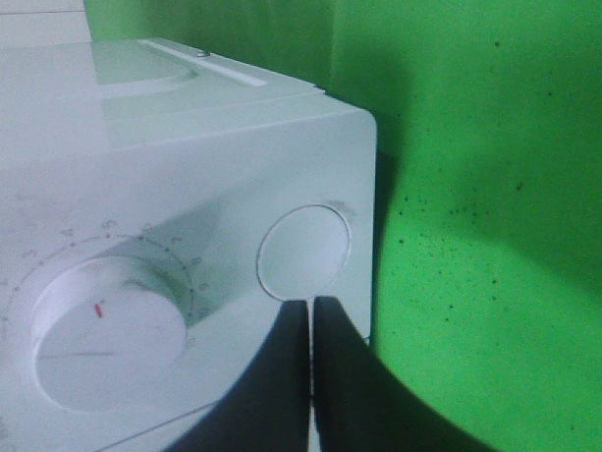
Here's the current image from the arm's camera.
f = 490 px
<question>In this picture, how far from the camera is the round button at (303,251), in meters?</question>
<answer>Approximately 0.157 meters.</answer>
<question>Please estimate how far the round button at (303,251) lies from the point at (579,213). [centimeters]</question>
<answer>Looks like 7.7 centimeters.</answer>
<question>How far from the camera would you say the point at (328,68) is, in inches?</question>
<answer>Approximately 7.7 inches.</answer>
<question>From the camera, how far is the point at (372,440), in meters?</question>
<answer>0.064 meters or so.</answer>
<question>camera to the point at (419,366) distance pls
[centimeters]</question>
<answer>18.0 centimeters or so.</answer>
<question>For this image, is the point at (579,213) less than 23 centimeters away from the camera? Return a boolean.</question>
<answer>true</answer>
